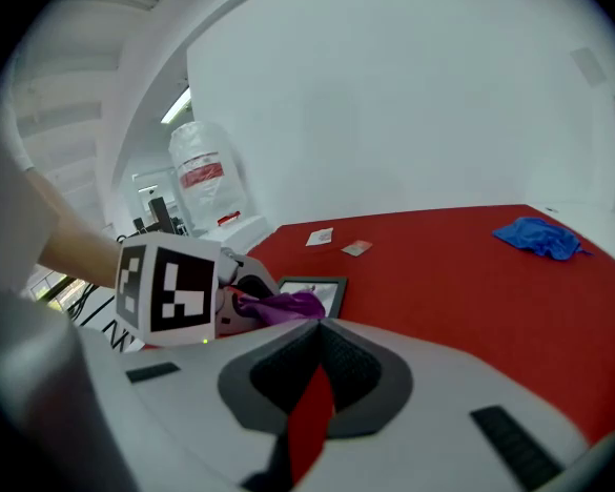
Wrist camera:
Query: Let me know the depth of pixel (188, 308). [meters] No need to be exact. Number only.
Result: 0.10
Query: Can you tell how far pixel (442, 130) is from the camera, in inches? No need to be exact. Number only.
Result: 15
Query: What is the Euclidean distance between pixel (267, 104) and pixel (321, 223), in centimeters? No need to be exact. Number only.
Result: 60
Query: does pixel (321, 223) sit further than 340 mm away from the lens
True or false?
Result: true
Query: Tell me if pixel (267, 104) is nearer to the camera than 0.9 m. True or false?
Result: true
